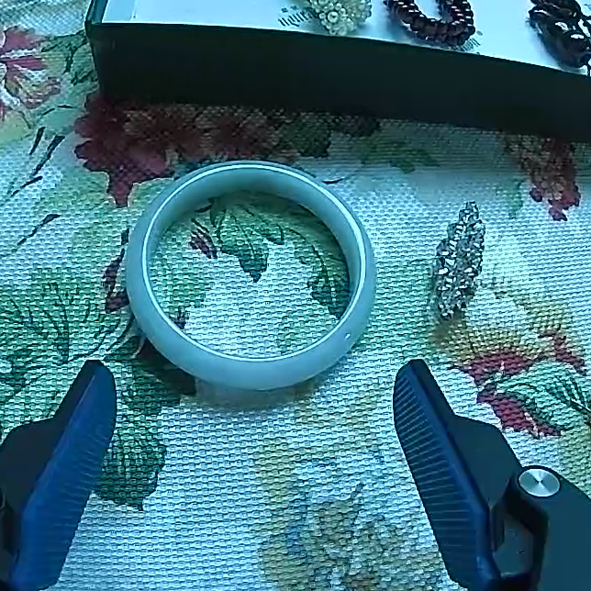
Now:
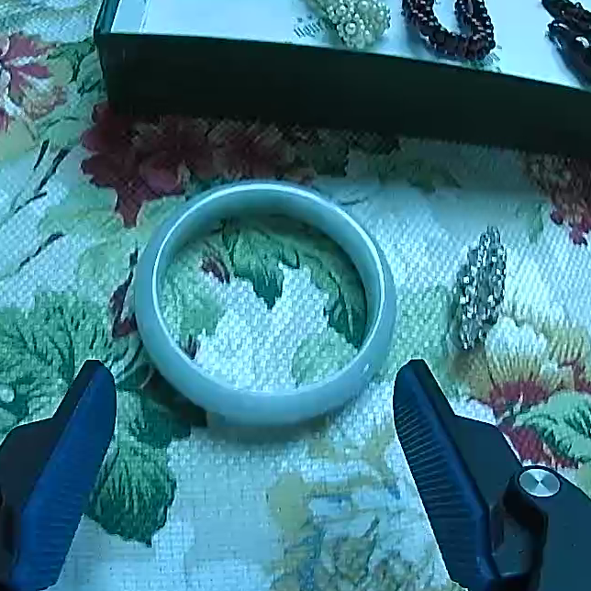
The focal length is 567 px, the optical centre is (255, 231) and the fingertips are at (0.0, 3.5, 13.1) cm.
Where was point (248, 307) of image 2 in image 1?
[234, 280]
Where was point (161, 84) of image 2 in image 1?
[150, 72]
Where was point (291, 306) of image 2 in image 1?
[276, 278]
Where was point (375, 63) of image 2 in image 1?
[357, 48]
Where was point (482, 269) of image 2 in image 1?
[461, 242]
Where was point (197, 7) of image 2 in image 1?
out of view
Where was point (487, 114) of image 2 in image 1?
[467, 96]
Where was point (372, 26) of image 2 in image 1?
[353, 14]
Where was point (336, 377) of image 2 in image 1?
[319, 345]
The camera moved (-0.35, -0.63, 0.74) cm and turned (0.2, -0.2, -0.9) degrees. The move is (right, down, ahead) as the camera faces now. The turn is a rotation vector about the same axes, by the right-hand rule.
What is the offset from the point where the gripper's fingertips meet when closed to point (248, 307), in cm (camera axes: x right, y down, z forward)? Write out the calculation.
Same point in image 1: (234, 280)
Lens distortion: small
Without the rotation = (234, 280) rotated by (-0.2, 0.2, 0.9) degrees = (235, 282)
Disparity in y = 282 - 307 = -25 px
Pixels from centre = 282 - 231 = 51 px
Depth = (focal length * move down - pixels from centre * move ahead) / disparity = (567 * (-0.63) - 51 * 0.74) / (-25) = (-357.21 - 37.74) / (-25) = -394.95 / (-25) = 15.8 cm
Right of the camera = (x - centre x) * depth / focal length = (248 - 255) * 15.8 / 567 = -0.2 cm
Down from the camera = (y - centre y) * depth / focal length = (307 - 231) * 15.8 / 567 = 2.1 cm
Offset = (right, down, depth) - fingertips = (-0.2, 2.1, 15.8) - (0.0, 3.5, 13.1) = (-0.2, -1.4, 2.7) cm
If I closed now, would that point be between the fingertips? no
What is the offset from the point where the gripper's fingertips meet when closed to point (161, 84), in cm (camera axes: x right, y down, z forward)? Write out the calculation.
Same point in image 1: (150, 72)
Lens distortion: too large to triangulate
Depth by eye: about 17.3 cm
Right of the camera: about -3.0 cm
Down from the camera: about -4.6 cm
Offset = (right, down, depth) - fingertips = (-3.0, -4.6, 17.3) - (0.0, 3.5, 13.1) = (-3.0, -8.1, 4.2) cm
If I closed now, would that point be between the fingertips? no
